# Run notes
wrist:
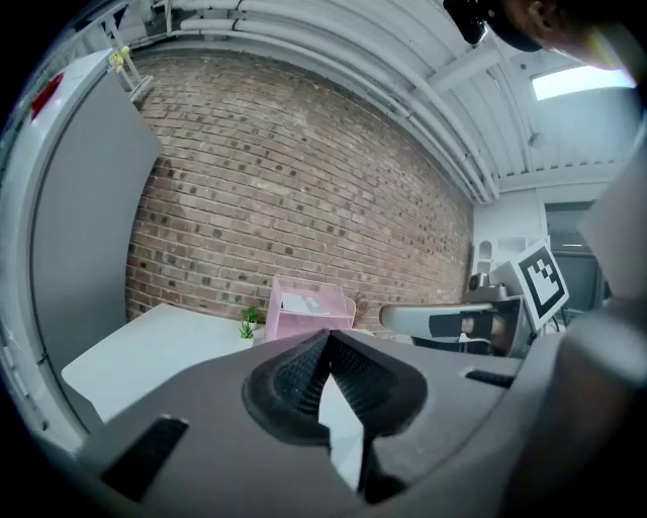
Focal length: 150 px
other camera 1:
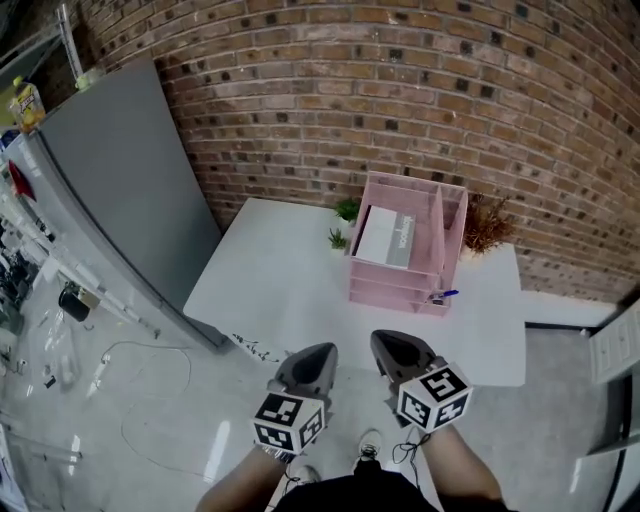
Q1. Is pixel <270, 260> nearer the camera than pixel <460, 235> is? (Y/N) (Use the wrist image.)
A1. Y

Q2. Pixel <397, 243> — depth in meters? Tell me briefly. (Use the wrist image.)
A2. Close to 1.051 meters.

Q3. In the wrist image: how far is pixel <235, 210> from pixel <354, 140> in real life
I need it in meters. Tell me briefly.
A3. approx 0.873 meters

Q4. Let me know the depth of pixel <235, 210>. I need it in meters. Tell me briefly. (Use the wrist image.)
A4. About 0.639 meters.

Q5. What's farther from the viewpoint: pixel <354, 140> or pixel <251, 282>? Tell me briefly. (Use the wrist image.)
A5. Farther: pixel <354, 140>

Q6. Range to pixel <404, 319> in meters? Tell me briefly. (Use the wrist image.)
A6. Looks like 0.119 meters.

